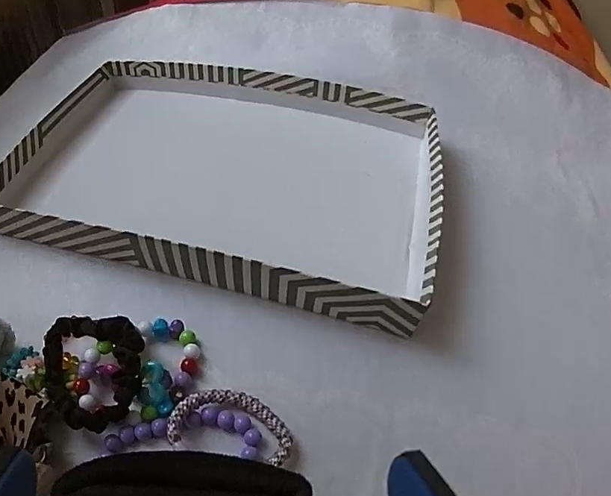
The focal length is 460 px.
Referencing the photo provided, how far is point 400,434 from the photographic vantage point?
0.234m

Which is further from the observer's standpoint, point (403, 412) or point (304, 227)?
point (304, 227)

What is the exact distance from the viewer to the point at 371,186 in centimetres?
36.5

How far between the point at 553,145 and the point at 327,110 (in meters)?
0.252

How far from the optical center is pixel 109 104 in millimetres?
423

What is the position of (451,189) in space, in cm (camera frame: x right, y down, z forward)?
(12.7, -5.3, 37.9)

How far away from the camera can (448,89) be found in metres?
0.449

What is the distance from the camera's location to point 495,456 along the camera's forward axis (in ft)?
0.755

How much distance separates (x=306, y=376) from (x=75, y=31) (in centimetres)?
55.0

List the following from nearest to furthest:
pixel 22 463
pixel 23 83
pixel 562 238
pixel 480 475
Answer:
pixel 22 463 < pixel 480 475 < pixel 562 238 < pixel 23 83

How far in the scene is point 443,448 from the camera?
0.231 m

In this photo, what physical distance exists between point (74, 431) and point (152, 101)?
334 millimetres

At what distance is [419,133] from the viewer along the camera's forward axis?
1.365 feet

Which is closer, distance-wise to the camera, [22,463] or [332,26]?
[22,463]

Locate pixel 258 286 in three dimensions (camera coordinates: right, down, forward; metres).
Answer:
(-0.028, 0.023, 0.271)

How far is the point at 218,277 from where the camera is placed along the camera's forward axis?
0.897 feet

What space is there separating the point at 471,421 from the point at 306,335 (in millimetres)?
113

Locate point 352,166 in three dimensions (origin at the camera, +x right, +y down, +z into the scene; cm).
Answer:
(4.1, -6.8, 37.9)

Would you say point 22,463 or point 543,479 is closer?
point 22,463

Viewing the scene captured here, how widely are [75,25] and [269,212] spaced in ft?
2.081

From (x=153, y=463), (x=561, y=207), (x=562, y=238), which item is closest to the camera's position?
(x=153, y=463)

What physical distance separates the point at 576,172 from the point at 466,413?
0.326 metres

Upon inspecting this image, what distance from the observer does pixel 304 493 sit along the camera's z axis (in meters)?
0.162
